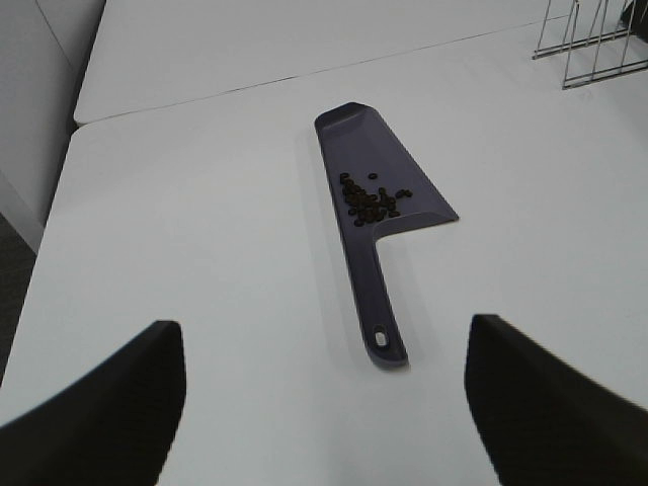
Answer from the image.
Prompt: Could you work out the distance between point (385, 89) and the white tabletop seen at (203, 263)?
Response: It's about 0.318 m.

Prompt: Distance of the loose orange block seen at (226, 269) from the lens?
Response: I can't see the loose orange block here.

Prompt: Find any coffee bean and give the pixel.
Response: (369, 200)

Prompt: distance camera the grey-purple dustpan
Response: The camera is 0.487 m from the grey-purple dustpan.

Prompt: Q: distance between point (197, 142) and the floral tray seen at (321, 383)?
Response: I don't see the floral tray anywhere in the frame.

